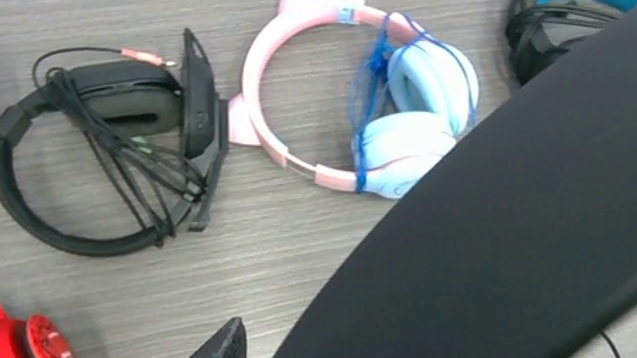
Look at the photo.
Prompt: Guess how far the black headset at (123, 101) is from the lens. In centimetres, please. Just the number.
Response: 41.9

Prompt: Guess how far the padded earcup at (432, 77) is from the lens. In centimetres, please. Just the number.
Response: 46.3

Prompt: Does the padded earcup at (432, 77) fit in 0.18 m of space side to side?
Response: Yes.

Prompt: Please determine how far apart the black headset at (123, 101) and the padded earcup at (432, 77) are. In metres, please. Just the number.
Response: 0.248

